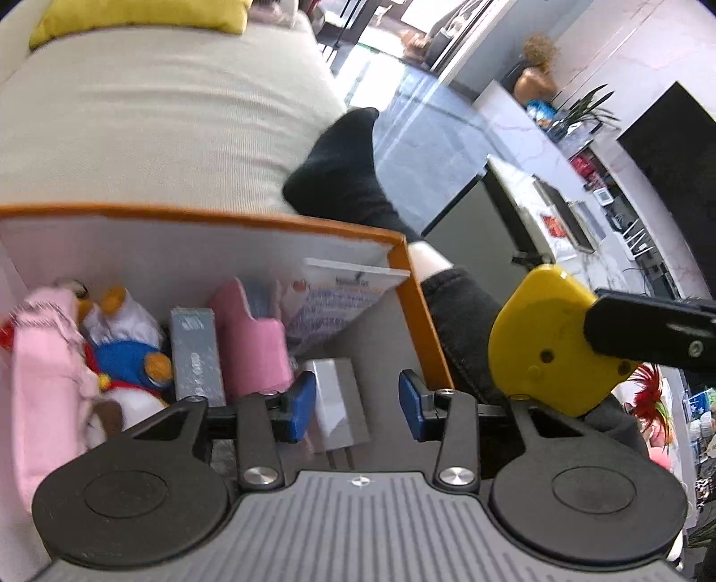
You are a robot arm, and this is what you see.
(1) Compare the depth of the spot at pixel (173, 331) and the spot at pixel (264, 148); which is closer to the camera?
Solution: the spot at pixel (173, 331)
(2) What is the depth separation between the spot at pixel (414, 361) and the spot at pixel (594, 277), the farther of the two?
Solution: 468 mm
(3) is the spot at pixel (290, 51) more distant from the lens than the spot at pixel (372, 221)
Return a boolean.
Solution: true
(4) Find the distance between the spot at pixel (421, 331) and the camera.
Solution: 177 mm
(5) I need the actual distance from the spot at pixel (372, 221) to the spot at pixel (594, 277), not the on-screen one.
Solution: 631 mm
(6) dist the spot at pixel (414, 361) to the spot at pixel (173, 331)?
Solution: 128 mm
